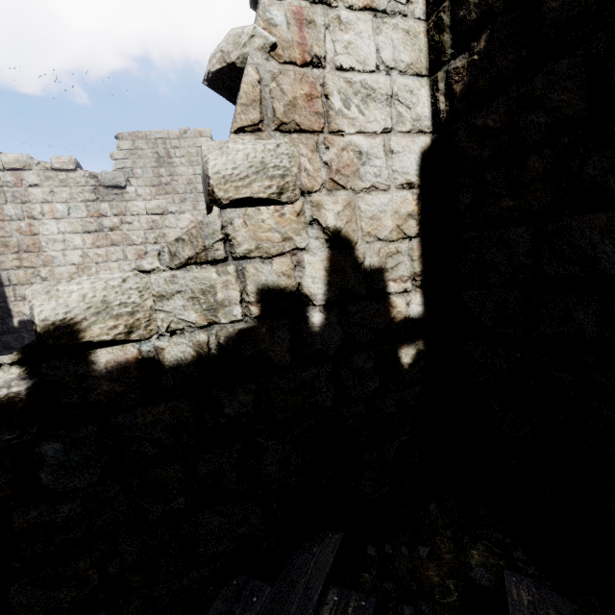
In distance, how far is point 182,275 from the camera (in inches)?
87.8

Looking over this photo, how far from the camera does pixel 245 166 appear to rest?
2283 millimetres

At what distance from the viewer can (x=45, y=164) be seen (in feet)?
30.5

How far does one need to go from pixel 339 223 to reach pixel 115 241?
995cm

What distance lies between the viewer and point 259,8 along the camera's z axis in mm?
2258

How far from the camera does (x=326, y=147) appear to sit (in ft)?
8.28

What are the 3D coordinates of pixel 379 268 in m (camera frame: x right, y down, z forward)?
(0.65, -0.35, 2.79)

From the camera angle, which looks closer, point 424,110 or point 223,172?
point 223,172

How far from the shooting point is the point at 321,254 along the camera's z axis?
259cm

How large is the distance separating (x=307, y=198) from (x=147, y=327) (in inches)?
61.2

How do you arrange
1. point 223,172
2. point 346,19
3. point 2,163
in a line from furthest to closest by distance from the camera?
point 2,163 > point 346,19 > point 223,172

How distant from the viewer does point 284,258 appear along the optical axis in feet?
8.15

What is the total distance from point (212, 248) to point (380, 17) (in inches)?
94.9

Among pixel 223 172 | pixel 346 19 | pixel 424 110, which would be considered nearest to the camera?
pixel 223 172

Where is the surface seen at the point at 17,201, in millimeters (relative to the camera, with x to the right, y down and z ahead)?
(-8620, -3159, 9148)

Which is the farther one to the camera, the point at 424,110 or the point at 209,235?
the point at 424,110

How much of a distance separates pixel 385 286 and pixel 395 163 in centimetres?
110

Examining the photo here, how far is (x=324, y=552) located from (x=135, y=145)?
675 inches

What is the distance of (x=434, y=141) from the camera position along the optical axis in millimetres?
2848

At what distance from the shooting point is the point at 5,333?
9.29m

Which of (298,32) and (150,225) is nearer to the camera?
(298,32)

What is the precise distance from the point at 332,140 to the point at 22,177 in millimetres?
11183

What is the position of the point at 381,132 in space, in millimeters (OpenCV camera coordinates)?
(650, -1532, 2686)
